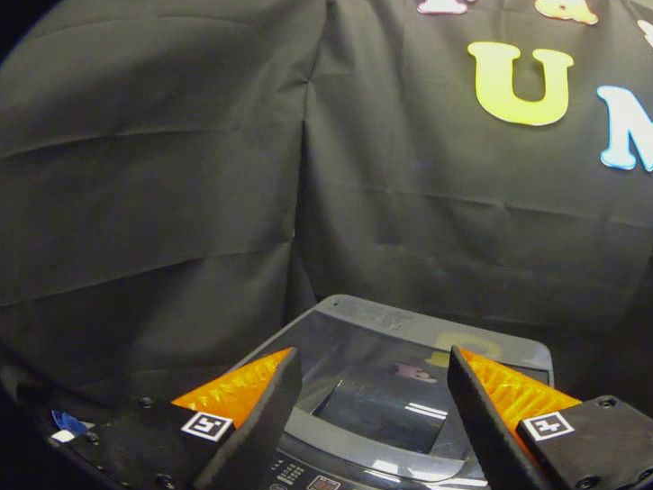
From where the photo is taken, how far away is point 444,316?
594 mm

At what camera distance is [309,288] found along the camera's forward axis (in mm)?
724

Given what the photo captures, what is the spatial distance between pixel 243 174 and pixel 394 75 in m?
0.42

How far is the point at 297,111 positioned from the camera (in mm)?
605

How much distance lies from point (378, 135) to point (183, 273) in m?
0.55

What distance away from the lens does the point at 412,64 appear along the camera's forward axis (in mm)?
505

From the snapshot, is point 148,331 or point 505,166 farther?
point 148,331

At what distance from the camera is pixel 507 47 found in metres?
0.41

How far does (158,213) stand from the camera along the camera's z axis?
55.3 cm

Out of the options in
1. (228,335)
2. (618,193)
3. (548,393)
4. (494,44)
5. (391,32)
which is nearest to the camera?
(548,393)

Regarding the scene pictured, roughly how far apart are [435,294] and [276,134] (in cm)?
53.7

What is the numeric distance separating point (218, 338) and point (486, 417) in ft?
2.33

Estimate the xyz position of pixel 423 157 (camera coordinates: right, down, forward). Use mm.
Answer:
(192, -206, 551)

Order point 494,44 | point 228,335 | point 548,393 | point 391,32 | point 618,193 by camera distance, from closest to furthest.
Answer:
point 548,393
point 618,193
point 494,44
point 391,32
point 228,335

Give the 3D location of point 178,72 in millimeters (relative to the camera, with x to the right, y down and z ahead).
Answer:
(-352, -422, 480)

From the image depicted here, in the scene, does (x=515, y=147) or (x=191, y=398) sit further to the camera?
(x=515, y=147)

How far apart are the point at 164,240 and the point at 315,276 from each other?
1.206 ft

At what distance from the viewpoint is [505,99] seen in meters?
0.45

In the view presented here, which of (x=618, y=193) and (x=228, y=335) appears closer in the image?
(x=618, y=193)

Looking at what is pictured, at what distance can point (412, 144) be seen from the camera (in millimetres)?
554

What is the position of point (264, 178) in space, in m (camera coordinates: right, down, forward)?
(-0.145, -0.170, 0.647)

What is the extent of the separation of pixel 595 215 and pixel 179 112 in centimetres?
90.1

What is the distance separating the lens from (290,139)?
0.62 meters
